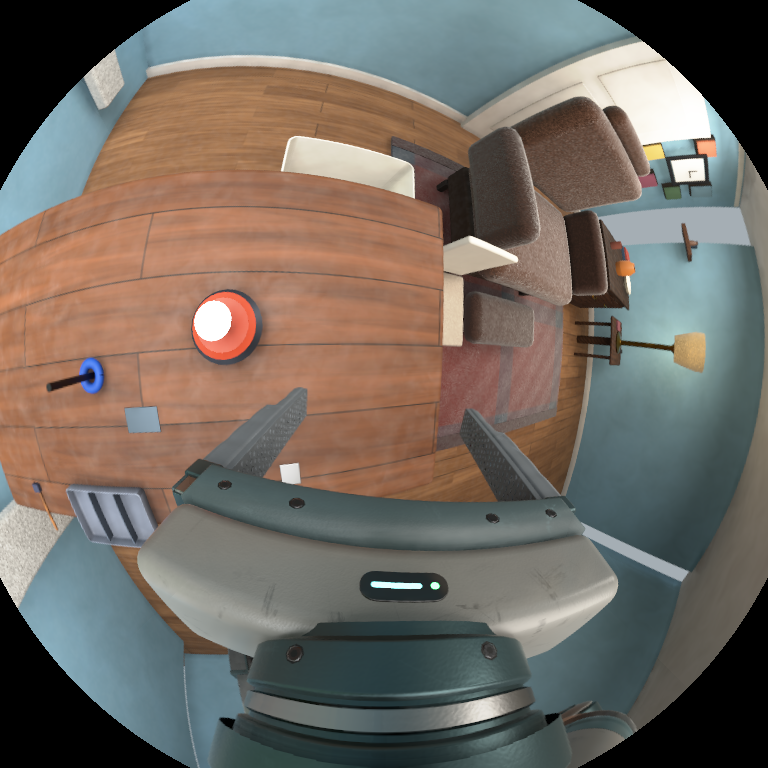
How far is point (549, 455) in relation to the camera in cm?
261.1

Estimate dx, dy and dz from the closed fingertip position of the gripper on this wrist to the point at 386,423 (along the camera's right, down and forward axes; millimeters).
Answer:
(3, 54, 294)

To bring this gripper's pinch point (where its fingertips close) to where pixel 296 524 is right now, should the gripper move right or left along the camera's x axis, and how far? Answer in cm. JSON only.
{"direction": "left", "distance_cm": 2.4}

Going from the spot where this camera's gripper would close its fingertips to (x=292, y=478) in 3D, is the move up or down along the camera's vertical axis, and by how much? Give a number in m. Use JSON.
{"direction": "down", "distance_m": 0.148}

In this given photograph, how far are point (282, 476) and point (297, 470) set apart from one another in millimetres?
30

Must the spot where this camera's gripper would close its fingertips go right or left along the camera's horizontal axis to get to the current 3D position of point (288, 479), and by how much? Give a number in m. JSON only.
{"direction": "left", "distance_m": 0.174}

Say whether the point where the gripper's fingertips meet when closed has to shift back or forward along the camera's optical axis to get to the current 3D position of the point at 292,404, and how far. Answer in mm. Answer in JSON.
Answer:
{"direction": "back", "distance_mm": 41}

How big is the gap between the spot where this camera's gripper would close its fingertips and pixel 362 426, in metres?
0.28

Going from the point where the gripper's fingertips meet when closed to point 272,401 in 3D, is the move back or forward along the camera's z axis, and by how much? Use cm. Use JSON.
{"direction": "forward", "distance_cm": 19.1}

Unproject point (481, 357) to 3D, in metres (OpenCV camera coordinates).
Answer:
(0.689, -0.187, 1.738)

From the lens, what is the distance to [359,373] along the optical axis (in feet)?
1.51

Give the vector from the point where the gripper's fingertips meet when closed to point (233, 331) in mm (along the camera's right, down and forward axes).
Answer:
(-206, -94, 99)

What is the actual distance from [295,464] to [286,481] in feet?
0.13

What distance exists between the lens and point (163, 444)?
315 mm

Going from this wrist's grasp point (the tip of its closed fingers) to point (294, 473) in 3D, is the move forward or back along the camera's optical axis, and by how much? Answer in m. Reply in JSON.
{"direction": "forward", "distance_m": 0.221}

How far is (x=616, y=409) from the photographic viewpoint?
2.43 metres

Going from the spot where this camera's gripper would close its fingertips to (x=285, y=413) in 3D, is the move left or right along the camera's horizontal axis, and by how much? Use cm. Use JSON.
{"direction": "left", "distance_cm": 6.3}

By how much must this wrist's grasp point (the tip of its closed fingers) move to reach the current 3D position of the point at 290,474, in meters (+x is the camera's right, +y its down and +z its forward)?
(-0.169, 0.139, 0.218)

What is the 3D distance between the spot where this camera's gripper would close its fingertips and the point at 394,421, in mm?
306

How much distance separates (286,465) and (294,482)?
38 mm
